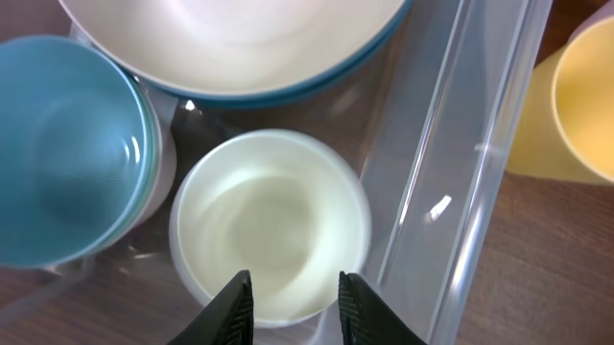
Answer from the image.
### If the yellow cup at <563, 139> were removed, would the number of items to the left of the gripper, from the camera's view, go down?
no

### After the wrist spins the camera 180 degrees about its viewing axis, where does the container at <416, 118> appear, right or left?
left

